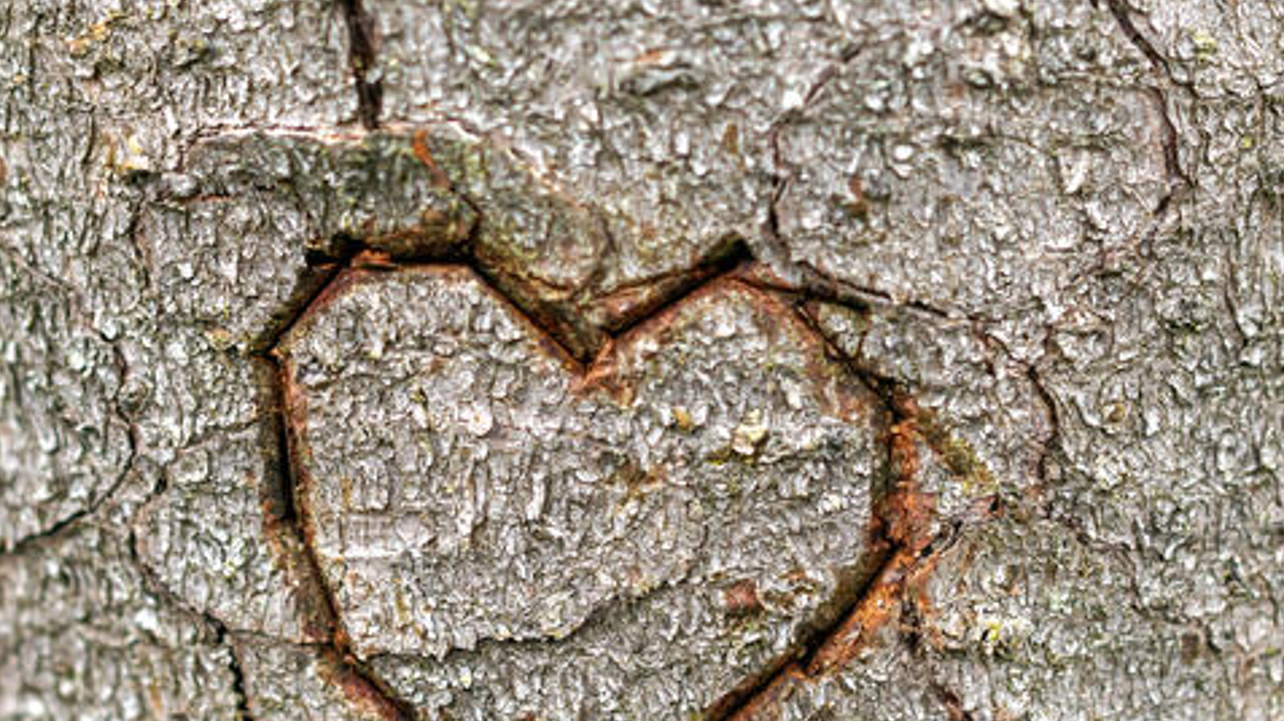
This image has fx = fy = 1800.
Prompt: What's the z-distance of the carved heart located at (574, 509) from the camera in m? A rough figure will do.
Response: ~0.33 m.

